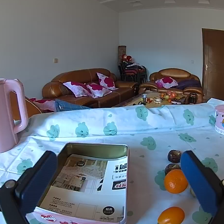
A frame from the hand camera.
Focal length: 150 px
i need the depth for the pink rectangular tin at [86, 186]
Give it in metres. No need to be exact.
It's about 0.3 meters away.
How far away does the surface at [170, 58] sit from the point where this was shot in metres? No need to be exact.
3.8 meters.
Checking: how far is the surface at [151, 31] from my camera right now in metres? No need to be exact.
It's about 3.9 meters away.
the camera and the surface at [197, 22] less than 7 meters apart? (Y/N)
Y
